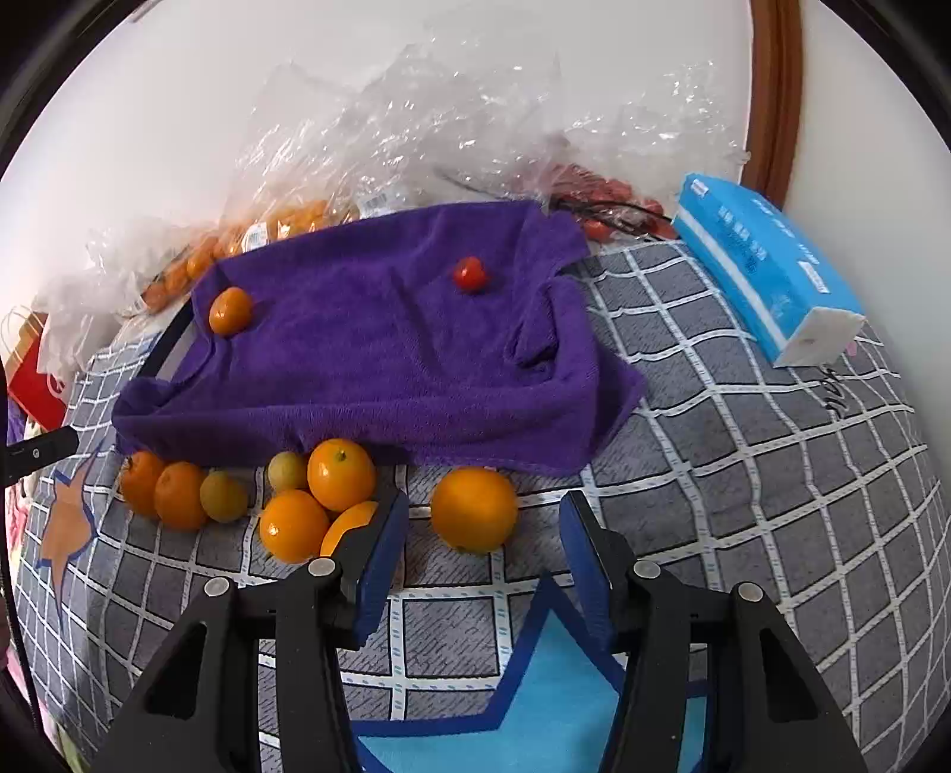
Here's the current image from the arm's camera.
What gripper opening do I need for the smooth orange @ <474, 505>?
1.3 in
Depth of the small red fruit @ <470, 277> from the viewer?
8.9 in
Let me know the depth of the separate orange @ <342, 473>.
5.5 in
